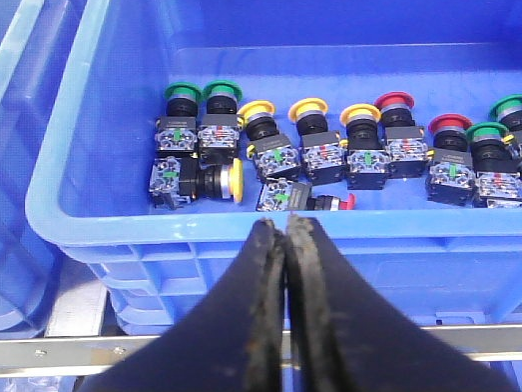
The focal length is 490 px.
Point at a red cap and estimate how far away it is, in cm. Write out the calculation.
Position in the image: (458, 121)
Edges: (430, 125), (469, 119)
Apparent size = sqrt((469 - 430)^2 + (125 - 119)^2) = 39 px
Real size: about 3.4 cm
Depth = focal length * real size / apparent size = 490 * 3.4 / 39 = 42.7 cm
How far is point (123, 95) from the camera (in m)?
0.362
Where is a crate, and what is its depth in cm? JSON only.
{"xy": [463, 16], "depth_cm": 52.5}
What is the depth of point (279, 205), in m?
0.392
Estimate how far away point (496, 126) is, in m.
0.439
